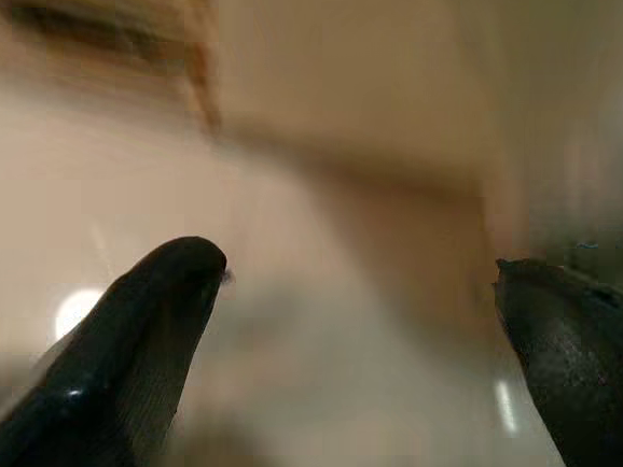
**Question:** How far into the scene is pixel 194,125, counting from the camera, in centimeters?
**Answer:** Around 86.6 centimeters

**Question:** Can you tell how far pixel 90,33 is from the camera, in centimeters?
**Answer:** Around 80.5 centimeters

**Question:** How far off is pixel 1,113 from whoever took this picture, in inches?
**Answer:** Around 32.4 inches

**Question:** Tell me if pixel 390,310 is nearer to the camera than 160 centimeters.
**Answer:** Yep

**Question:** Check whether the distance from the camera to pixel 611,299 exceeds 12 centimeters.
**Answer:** Nope

